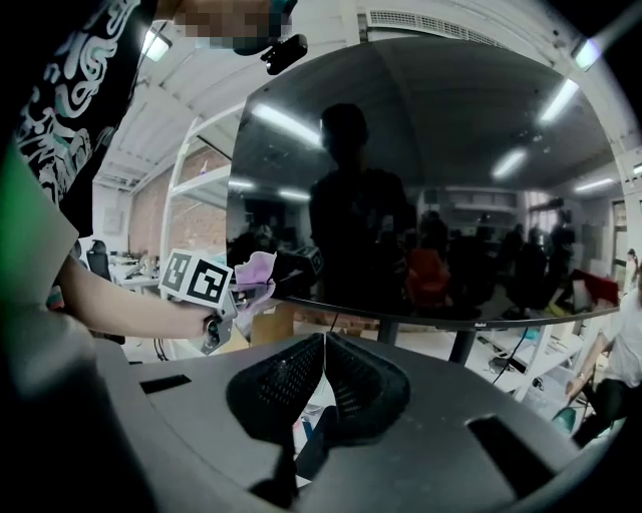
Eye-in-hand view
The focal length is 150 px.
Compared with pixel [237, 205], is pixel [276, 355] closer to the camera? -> Yes
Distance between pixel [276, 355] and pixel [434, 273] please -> 24.5 cm
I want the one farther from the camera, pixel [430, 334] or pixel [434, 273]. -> Pixel [430, 334]
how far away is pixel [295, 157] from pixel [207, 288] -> 30.6 cm
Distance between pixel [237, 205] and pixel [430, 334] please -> 140.1 cm
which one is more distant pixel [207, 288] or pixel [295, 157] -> Pixel [295, 157]
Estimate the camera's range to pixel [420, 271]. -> 21.9 cm
